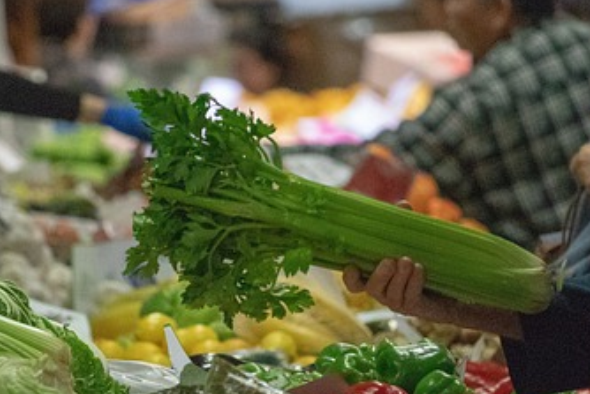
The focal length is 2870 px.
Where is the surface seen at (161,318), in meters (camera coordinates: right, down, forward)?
(-0.43, 0.39, 9.24)

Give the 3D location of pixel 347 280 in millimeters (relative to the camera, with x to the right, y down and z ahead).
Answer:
(110, 175, 6051)

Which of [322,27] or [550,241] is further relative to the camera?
[322,27]

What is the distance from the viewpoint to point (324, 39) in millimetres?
25718

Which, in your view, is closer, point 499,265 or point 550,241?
point 499,265

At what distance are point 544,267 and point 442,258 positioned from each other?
0.30 metres

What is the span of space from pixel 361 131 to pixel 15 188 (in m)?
3.44

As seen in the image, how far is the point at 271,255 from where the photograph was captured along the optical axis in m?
5.96

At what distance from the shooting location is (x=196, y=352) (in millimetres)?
8833

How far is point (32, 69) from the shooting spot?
55.2 ft

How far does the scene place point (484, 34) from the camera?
12.1 m

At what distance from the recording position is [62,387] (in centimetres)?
644

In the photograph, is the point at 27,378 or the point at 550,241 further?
the point at 550,241

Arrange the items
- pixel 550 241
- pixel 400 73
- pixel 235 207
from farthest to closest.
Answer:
pixel 400 73 → pixel 550 241 → pixel 235 207

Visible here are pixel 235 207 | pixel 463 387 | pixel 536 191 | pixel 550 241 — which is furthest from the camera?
pixel 536 191

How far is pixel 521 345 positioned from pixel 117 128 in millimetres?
4558

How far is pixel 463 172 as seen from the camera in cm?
1151

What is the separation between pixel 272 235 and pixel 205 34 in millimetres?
18745

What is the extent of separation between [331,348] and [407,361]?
1.42ft

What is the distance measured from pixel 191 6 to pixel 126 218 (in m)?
12.5

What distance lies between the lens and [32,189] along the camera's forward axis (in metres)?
14.2

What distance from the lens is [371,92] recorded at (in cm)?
1893

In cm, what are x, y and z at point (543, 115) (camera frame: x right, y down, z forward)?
(96, -32, 1120)
